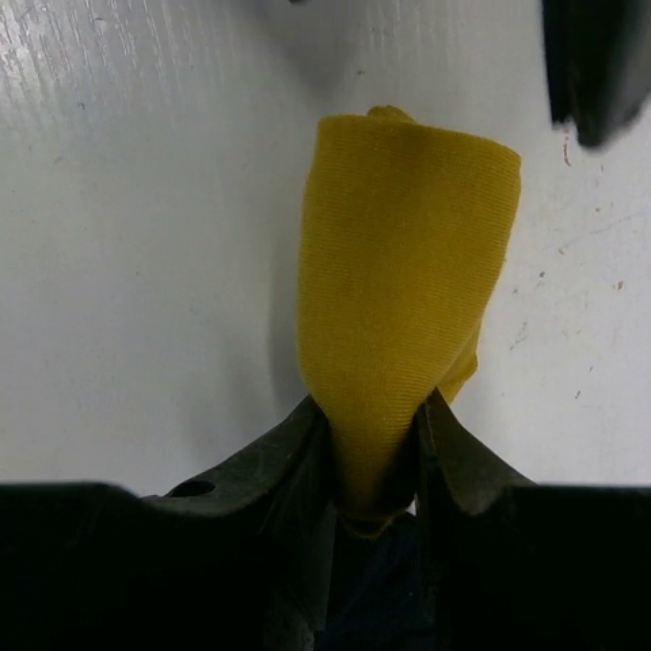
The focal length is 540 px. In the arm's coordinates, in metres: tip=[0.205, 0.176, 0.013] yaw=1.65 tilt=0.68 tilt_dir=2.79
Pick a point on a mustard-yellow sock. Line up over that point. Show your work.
Mustard-yellow sock: pixel (410, 204)
Going straight down, the gripper lands at: (369, 379)
Offset right in the image ≈ -0.003 m
Offset up in the image ≈ 0.051 m
Image right, in the arm's axes = (cos(yaw), sin(yaw)) = (cos(1.65), sin(1.65)) = (-0.079, 0.997)
Image up, in the arm's axes = (-sin(yaw), cos(yaw)) = (-0.997, -0.079)
Move = offset right * image right + offset up * image up = -0.003 * (-0.079, 0.997) + 0.051 * (-0.997, -0.079) = (-0.051, -0.007) m
Goal = tip + move = (0.205, 0.176) + (-0.051, -0.007) = (0.154, 0.169) m
Distance to move = sqrt((-0.051)^2 + (-0.007)^2) = 0.051 m
Lined up before moving (within 0.02 m)? 0.051 >= 0.02, so no
